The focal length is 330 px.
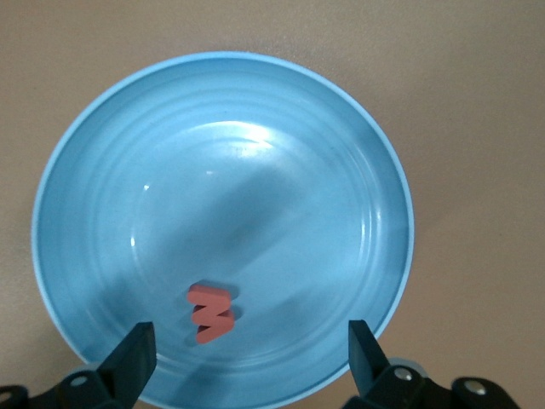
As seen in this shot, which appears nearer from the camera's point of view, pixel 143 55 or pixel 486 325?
pixel 143 55

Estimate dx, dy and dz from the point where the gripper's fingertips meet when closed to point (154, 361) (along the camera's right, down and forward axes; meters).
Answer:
(-0.043, 0.010, -0.017)

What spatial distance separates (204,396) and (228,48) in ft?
0.654

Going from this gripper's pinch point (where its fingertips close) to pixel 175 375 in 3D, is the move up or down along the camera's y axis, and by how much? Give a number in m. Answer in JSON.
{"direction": "down", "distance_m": 0.040}

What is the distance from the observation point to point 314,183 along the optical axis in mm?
191

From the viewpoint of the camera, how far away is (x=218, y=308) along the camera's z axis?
193 mm

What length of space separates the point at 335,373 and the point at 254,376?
0.162 ft

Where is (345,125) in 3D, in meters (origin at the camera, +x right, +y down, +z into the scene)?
(0.038, -0.043, 0.177)

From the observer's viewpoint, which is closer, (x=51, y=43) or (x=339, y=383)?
(x=51, y=43)

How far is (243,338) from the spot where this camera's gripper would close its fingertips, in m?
0.045

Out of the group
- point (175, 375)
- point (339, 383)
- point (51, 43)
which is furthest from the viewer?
point (339, 383)

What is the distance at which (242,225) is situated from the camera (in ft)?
0.629

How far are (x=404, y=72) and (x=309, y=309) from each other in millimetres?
153

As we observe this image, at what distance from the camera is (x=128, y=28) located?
6.70 inches

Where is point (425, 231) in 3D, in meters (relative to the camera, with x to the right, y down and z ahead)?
(0.097, 0.016, 0.211)

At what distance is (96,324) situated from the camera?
17.9cm

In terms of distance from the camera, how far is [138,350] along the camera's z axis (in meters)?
0.130

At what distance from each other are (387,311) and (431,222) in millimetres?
65

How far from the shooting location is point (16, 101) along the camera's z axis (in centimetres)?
17.0

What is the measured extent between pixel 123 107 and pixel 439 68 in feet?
0.583

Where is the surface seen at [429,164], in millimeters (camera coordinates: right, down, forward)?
(96, -26, 203)

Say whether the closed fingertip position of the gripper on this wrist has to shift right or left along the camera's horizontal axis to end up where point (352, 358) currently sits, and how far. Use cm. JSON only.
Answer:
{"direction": "right", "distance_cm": 4.4}

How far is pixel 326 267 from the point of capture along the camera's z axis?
20.1cm

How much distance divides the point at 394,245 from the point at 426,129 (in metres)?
0.074

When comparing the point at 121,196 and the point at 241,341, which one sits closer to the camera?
the point at 121,196

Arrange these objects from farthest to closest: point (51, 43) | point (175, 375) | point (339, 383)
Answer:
point (339, 383)
point (175, 375)
point (51, 43)

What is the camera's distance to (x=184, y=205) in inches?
7.32
